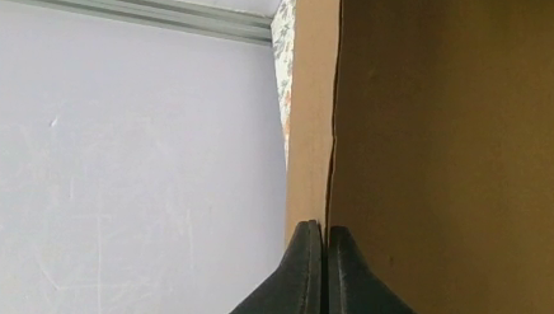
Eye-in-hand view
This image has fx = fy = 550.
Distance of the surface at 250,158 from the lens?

75.2 cm.

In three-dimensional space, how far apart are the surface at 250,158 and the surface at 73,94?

23.5 cm.

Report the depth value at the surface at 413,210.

18.3 cm.

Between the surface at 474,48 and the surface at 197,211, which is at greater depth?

The surface at 197,211.

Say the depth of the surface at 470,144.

19.1 cm.

